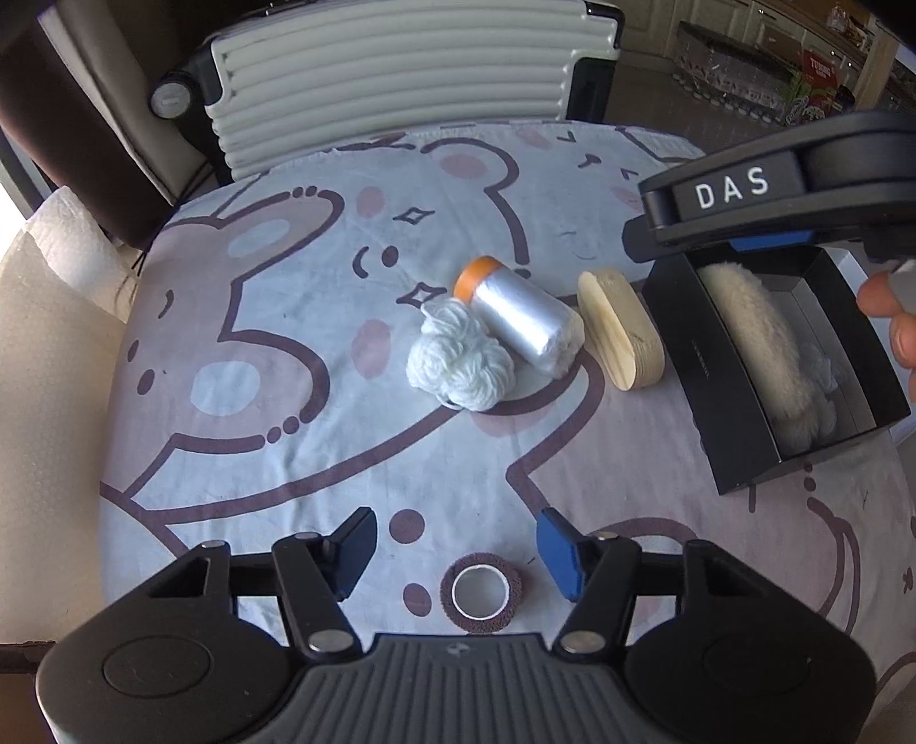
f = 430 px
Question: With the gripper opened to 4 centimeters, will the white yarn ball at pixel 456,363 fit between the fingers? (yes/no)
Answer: no

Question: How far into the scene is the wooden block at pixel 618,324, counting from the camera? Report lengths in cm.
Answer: 25.0 centimeters

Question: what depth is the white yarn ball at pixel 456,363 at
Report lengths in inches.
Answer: 9.6 inches

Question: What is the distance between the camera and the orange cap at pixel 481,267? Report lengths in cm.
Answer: 27.4 centimeters

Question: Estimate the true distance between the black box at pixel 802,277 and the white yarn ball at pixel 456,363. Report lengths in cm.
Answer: 36.1 centimeters

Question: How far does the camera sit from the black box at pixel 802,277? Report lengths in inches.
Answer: 11.7 inches

